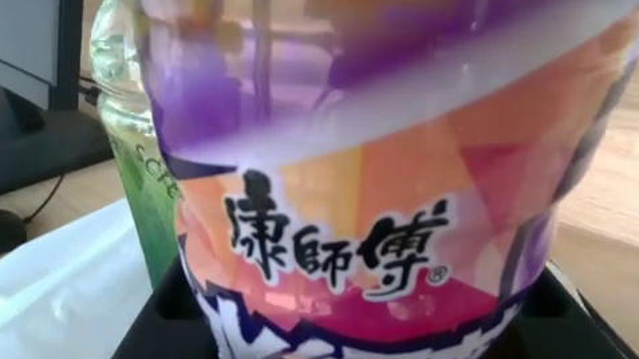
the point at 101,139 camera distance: 39.8 cm.
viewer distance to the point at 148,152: 11.0 cm.
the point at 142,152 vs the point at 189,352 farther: The point at 142,152.
